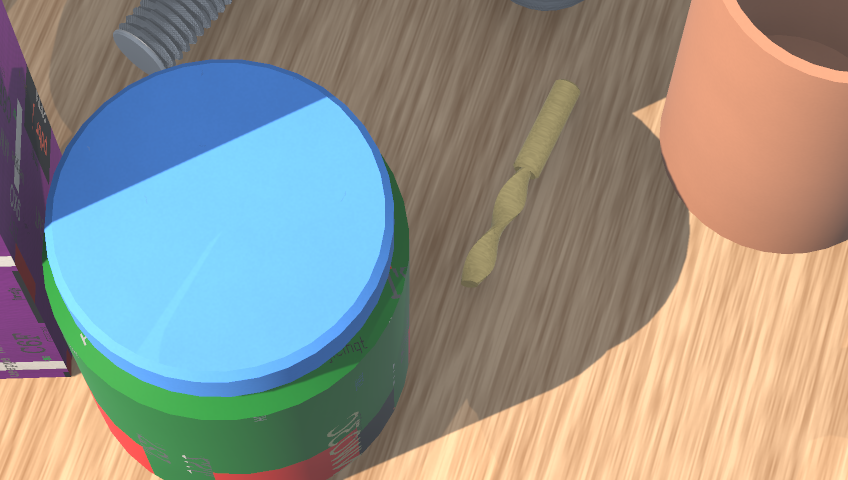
<question>The jar @ <231, 273> — depth in mm?</question>
<answer>484 millimetres</answer>
<question>Estimate depth: pixel <227, 167>. In mm, please.</question>
<answer>494 millimetres</answer>
<question>how about pixel <221, 110>, is it farther than 310 millimetres from the camera</question>
<answer>yes</answer>
<question>Depth-wise, pixel <375, 464> or pixel <111, 201>: which comes first?</question>
<answer>pixel <111, 201></answer>
<question>Estimate the distance from the camera to pixel <610, 215>. In mm, please.</question>
<answer>599 millimetres</answer>
